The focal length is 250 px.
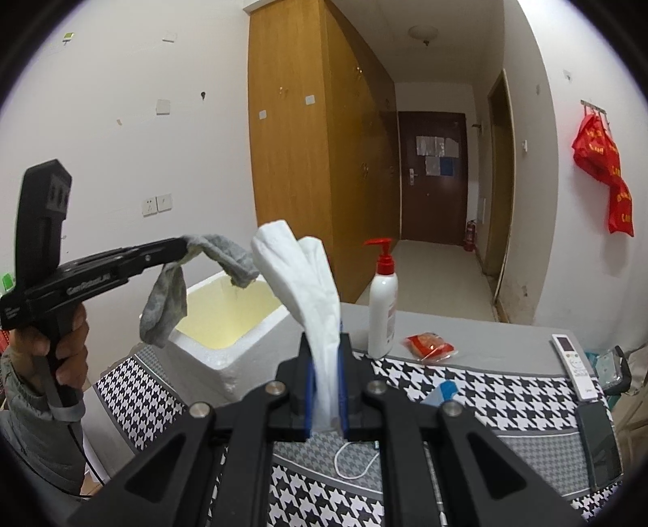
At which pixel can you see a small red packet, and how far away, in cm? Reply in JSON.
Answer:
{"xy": [431, 345], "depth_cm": 38.2}

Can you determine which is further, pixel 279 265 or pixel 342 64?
pixel 342 64

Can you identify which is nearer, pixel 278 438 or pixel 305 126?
pixel 278 438

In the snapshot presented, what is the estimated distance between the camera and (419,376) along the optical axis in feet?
1.153

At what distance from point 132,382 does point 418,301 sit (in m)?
2.072

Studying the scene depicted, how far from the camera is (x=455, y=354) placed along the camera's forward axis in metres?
0.382

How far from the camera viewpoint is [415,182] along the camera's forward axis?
3380 millimetres

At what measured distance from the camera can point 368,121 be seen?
1890mm

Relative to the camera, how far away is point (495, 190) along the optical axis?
80.07 inches

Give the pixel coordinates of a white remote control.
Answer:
(573,365)

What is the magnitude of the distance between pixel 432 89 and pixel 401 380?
4.013 meters

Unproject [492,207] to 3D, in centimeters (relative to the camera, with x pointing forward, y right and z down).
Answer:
(214.6, 179.6, -73.3)

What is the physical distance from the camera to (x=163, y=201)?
40.42 inches

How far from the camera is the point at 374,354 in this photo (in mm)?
398

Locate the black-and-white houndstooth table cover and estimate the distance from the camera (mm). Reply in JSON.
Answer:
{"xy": [506, 393], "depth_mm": 275}

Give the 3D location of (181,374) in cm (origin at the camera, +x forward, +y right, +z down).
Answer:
(23.4, -16.5, 11.4)

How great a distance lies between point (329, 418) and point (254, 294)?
0.924 ft

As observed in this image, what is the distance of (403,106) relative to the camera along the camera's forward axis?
2.966 meters

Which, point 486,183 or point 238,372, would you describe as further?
point 486,183

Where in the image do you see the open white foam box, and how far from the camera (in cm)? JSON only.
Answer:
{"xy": [227, 324], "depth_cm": 37.9}

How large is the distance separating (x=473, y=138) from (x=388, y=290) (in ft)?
12.138

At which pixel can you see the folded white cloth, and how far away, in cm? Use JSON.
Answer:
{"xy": [308, 283], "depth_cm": 11.8}
